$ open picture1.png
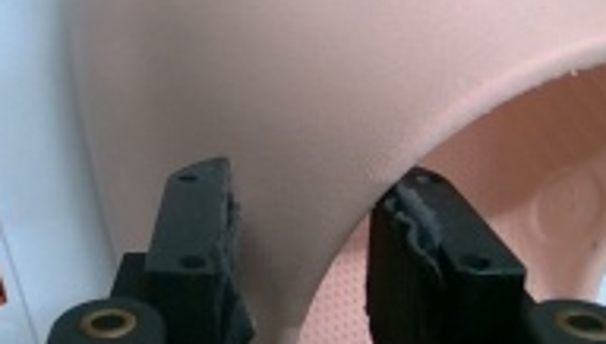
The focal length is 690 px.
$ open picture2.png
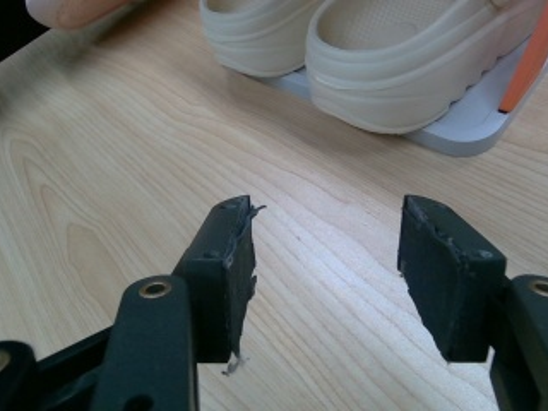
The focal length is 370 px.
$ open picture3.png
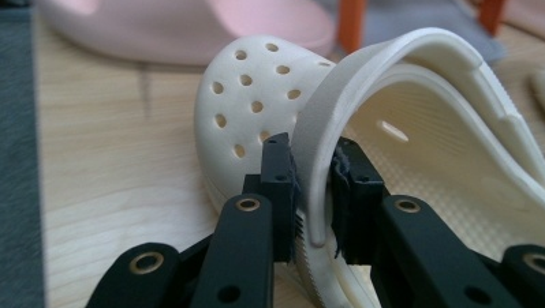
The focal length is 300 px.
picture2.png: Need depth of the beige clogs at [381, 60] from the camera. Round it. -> About 18 cm.
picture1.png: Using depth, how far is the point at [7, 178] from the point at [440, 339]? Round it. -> About 10 cm.
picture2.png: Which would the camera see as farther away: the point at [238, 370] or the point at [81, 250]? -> The point at [81, 250].
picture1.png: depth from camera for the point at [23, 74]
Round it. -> About 15 cm.
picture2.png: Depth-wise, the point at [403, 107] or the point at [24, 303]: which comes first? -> The point at [403, 107].
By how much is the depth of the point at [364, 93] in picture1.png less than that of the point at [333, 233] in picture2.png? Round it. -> 11 cm.
